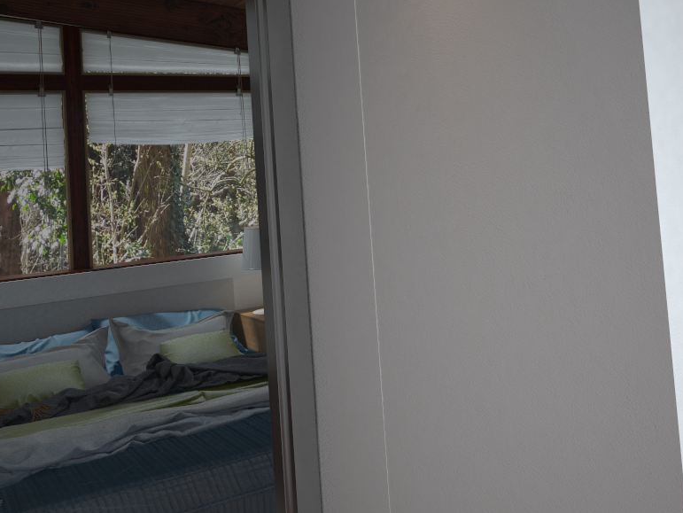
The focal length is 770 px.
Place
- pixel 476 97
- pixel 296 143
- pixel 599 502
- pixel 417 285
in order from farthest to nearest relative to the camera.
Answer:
pixel 296 143
pixel 417 285
pixel 476 97
pixel 599 502

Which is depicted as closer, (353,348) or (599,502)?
(599,502)

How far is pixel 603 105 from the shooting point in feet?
2.59

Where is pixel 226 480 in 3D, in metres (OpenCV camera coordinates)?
(-0.44, 0.85, 3.21)

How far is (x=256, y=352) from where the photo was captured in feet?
17.3

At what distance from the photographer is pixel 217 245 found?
5741 mm

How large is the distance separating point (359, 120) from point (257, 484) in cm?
231

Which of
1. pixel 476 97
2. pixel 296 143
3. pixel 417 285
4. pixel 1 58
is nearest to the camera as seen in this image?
pixel 476 97

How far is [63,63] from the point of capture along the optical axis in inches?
201

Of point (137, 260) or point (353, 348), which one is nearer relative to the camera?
point (353, 348)

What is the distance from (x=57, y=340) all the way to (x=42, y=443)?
149 centimetres

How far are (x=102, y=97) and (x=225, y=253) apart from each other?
138cm

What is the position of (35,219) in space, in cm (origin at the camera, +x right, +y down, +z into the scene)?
(-197, -25, 513)

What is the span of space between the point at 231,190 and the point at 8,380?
6.80 feet

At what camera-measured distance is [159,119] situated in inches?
214

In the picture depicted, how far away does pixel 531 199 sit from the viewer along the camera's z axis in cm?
90

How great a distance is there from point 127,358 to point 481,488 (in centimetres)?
401

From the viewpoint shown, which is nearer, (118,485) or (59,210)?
(118,485)

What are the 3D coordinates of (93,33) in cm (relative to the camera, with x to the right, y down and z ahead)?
(-169, -151, 518)

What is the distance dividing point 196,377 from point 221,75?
2459mm

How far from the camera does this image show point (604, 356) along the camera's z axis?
840 mm

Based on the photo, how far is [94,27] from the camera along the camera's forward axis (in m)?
5.24

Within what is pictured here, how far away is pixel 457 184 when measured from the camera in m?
1.02
